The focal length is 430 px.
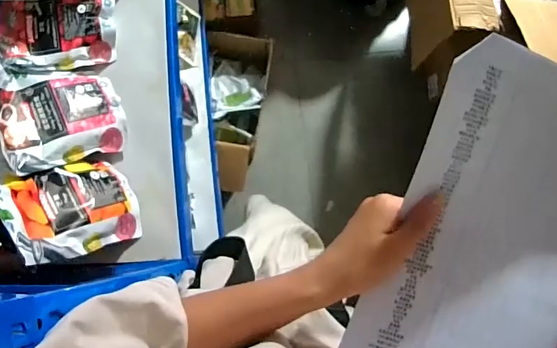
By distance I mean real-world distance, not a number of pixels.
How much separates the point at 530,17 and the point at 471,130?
614 millimetres

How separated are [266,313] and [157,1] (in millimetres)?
585

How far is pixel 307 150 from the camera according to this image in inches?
54.14

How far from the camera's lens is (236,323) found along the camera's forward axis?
32.4 centimetres

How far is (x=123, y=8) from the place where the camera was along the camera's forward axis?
0.689m

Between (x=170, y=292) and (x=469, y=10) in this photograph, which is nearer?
(x=170, y=292)

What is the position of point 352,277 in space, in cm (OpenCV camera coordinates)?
(5.5, 7.7, 31.4)

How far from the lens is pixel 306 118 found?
139.9 centimetres

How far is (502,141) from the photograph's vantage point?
0.298 m

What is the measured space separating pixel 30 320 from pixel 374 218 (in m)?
0.239

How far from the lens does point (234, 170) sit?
1.185 metres

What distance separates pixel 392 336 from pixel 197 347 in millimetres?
154

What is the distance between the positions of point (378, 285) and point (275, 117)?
1116 mm

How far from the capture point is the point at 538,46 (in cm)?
70.0

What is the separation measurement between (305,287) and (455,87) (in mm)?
181

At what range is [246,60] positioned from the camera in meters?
1.312

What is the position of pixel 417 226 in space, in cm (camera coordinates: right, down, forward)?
(10.6, 4.1, 31.7)

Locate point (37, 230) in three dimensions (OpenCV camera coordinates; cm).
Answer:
(-30.0, 7.8, 48.2)

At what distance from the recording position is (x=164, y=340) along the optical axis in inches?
12.24
